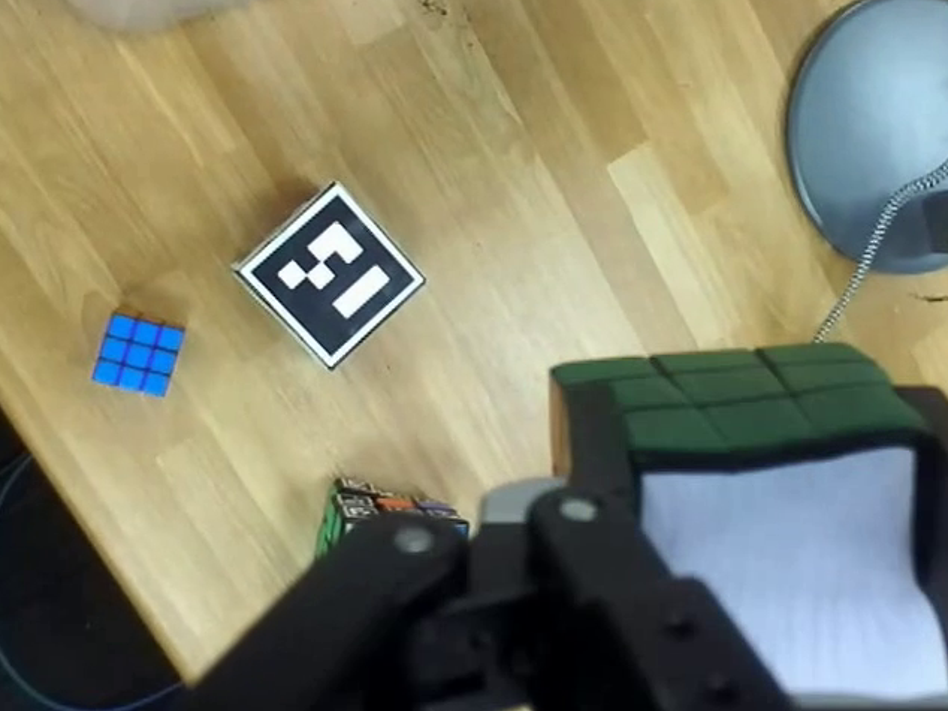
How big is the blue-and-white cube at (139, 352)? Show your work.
Actual span ≈ 3.0 cm
Endpoints: (129, 390), (148, 319)
Apparent span = √((148 − 129)² + (390 − 319)²) = 73 px
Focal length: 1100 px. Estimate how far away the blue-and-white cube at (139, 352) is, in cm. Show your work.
Depth = focal length × actual span / apparent span = 1100 × 3.0 / 73 = 45.2 cm
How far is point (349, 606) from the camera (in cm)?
10.6
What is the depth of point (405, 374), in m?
0.516
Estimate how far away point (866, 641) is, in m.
0.150
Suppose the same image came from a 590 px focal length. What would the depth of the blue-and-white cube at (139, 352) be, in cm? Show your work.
Depth = focal length × actual span / apparent span = 590 × 3.0 / 73 = 24.2 cm
